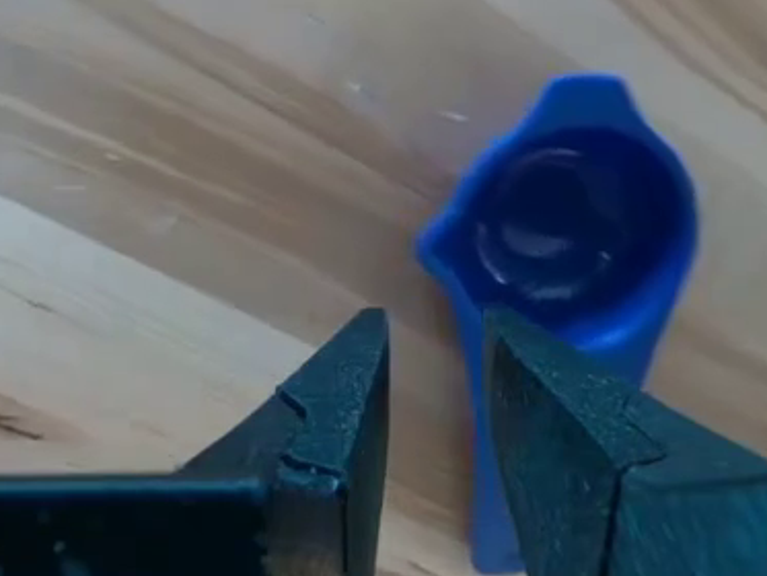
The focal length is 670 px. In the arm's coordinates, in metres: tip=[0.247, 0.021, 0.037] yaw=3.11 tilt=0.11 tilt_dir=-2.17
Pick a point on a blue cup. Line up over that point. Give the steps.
Blue cup: pixel (560, 237)
Where the gripper would land: (418, 264)
Offset right in the image ≈ 0.033 m
Offset up in the image ≈ 0.002 m
Image right, in the arm's axes = (cos(yaw), sin(yaw)) = (cos(3.11), sin(3.11)) = (-1.000, 0.032)
Image up, in the arm's axes = (-sin(yaw), cos(yaw)) = (-0.032, -1.000)
Move = offset right × image right + offset up × image up = 0.033 × (-1.000, 0.032) + 0.002 × (-0.032, -1.000) = (-0.033, -0.001) m
Goal = tip + move = (0.247, 0.021) + (-0.033, -0.001) = (0.214, 0.020) m
Distance to move = √((-0.033)² + (-0.001)²) = 0.033 m
Already lined up (within 0.02 m)? 0.033 ≥ 0.02, so no
